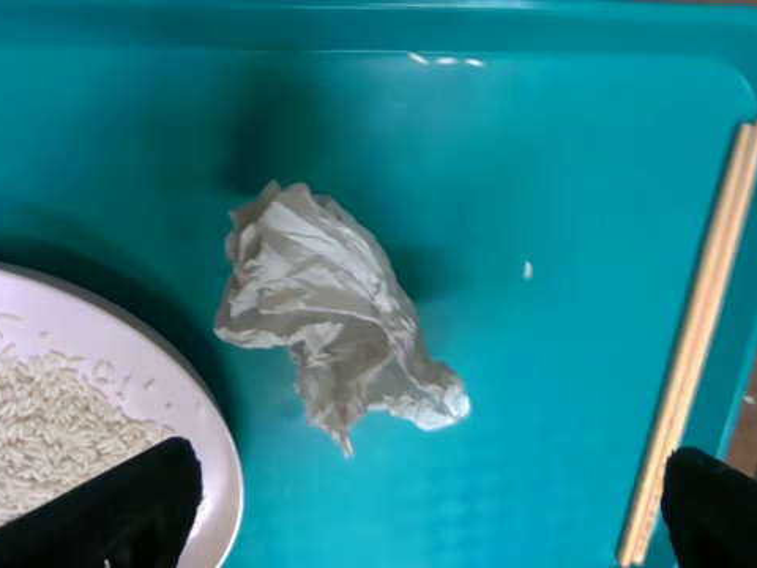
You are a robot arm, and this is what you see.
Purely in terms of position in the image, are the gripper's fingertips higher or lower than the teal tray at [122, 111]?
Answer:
lower
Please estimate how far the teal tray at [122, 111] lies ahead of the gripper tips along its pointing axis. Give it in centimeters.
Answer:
9.8 centimeters
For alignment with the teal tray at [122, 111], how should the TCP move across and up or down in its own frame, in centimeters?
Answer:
9.8 centimeters left / 5.1 centimeters up
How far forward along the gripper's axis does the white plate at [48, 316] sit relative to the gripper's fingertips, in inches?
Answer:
3.2 inches
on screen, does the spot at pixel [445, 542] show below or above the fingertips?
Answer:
below
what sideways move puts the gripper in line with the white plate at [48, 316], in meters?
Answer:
0.133 meters left
